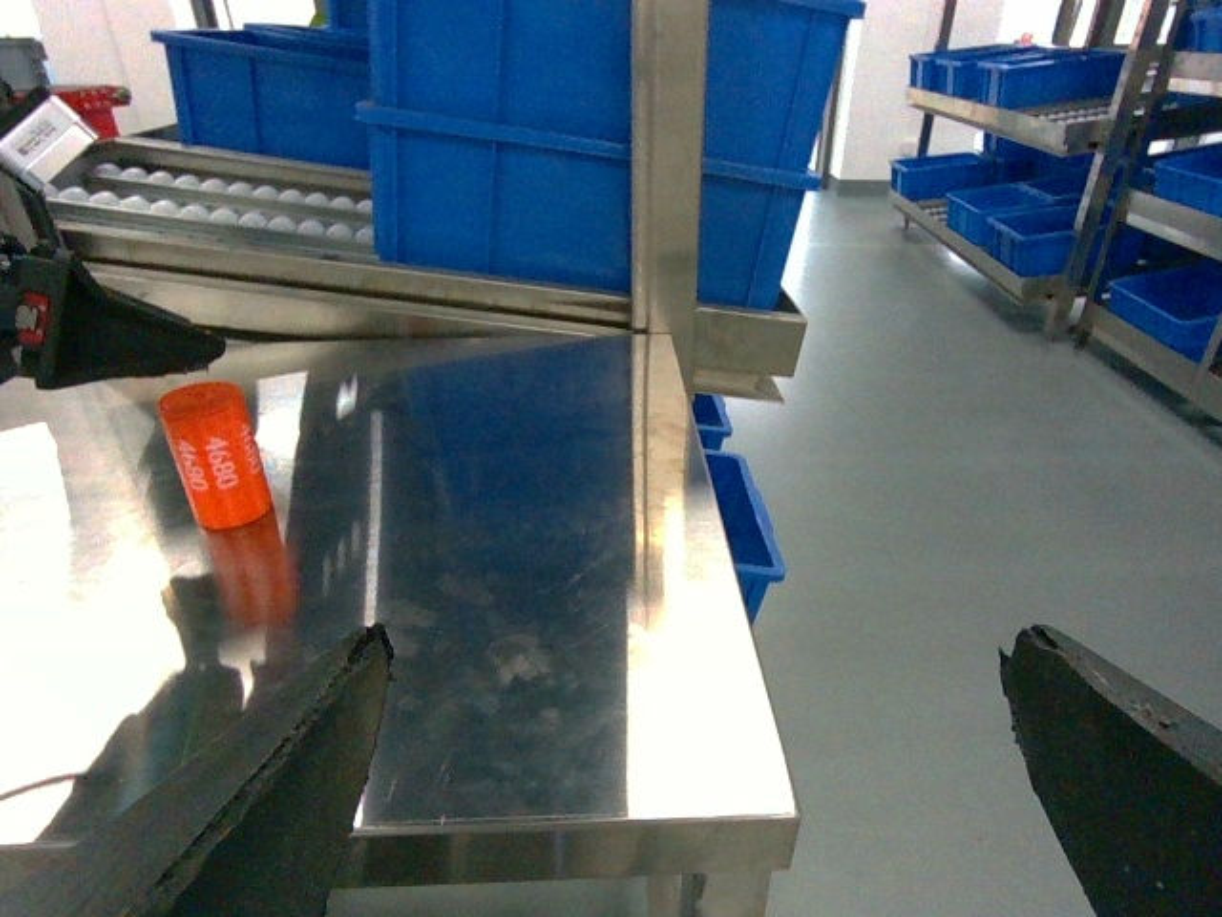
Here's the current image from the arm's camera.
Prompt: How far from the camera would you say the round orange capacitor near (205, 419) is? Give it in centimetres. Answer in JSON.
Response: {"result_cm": 44.4}

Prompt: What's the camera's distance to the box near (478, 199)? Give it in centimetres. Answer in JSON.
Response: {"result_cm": 81.1}

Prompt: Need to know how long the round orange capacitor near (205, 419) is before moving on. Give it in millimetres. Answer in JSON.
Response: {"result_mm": 90}

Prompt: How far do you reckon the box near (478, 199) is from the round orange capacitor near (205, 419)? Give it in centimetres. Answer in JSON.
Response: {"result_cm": 45.9}

